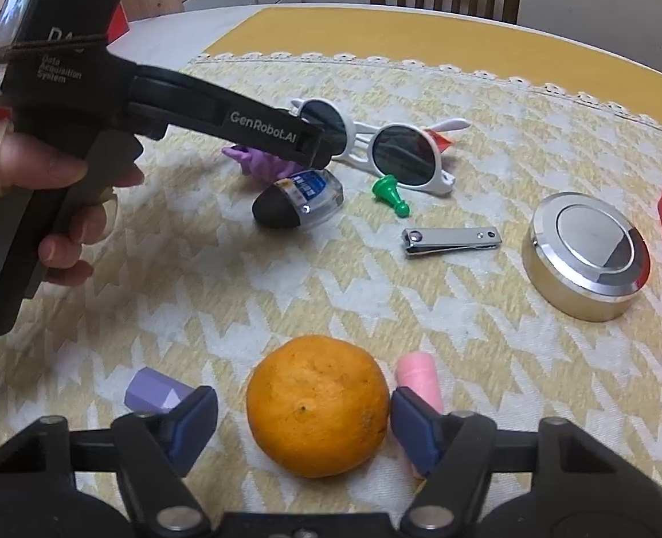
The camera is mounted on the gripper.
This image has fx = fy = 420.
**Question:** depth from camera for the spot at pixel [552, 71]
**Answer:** That's 37 centimeters.

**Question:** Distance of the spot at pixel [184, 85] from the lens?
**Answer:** Approximately 14 centimeters.

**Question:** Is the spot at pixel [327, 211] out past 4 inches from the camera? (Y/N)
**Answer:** Y

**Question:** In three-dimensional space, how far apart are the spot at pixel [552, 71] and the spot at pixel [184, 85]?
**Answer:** 39 centimeters

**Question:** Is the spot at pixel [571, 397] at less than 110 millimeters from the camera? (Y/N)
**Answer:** N

